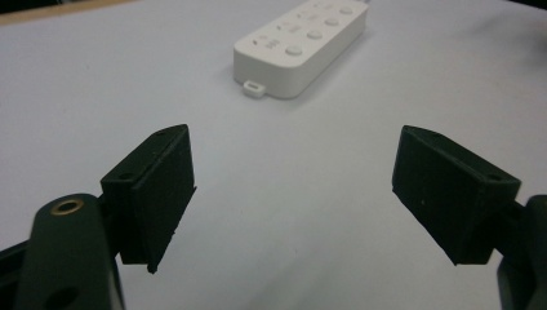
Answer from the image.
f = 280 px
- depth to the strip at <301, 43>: 27 centimeters.
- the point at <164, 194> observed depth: 8 centimeters.
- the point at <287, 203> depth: 18 centimeters.
